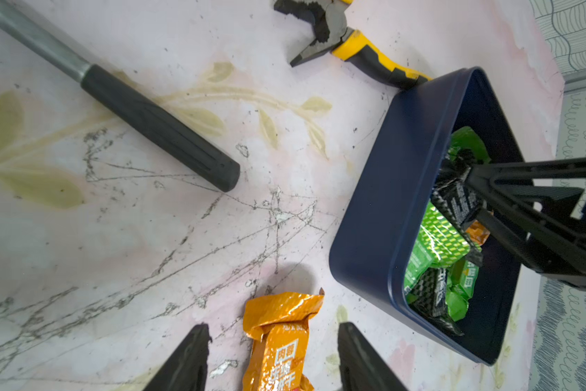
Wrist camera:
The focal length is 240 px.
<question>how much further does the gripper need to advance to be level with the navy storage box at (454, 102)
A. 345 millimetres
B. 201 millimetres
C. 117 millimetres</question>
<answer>C</answer>
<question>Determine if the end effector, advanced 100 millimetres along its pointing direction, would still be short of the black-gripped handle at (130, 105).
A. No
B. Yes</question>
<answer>A</answer>
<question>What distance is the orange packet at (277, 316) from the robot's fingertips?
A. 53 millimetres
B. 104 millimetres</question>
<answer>A</answer>
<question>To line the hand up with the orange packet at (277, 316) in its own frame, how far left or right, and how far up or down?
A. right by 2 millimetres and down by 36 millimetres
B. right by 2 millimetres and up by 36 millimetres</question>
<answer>A</answer>
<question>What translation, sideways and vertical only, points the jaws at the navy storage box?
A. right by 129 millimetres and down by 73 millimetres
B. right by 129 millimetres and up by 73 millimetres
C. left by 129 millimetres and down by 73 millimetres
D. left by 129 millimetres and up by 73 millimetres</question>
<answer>B</answer>
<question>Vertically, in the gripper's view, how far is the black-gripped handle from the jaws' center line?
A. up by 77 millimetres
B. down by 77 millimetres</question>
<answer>A</answer>
